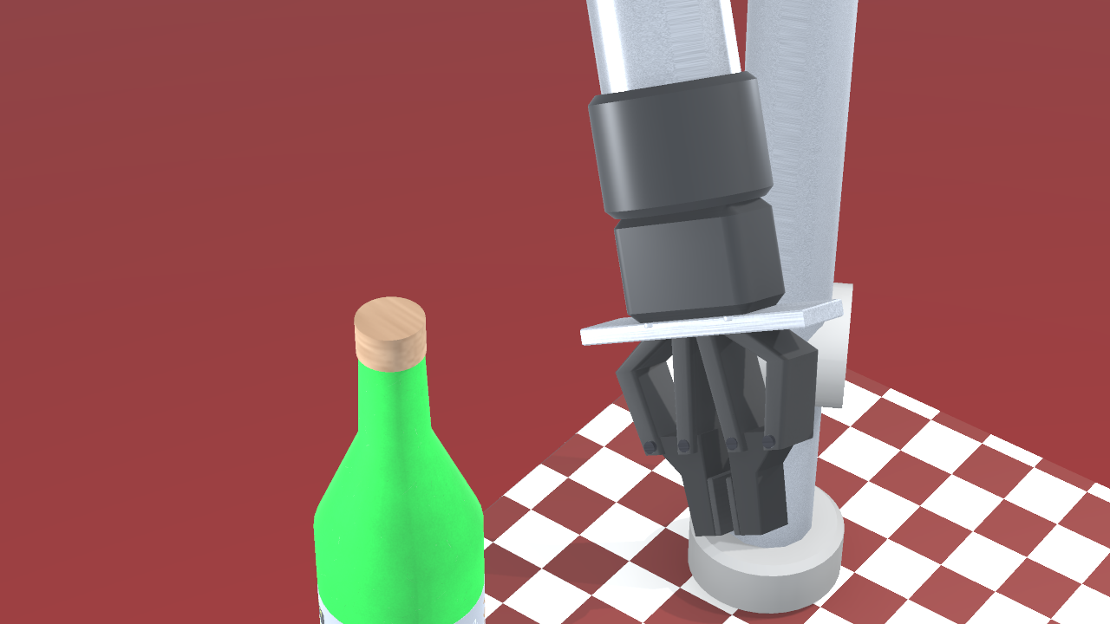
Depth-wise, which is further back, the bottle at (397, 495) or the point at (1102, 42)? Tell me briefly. the point at (1102, 42)
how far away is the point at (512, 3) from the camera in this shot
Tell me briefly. 3.46m from the camera.
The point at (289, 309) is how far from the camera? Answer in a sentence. The camera is 2.94m from the point at (289, 309).
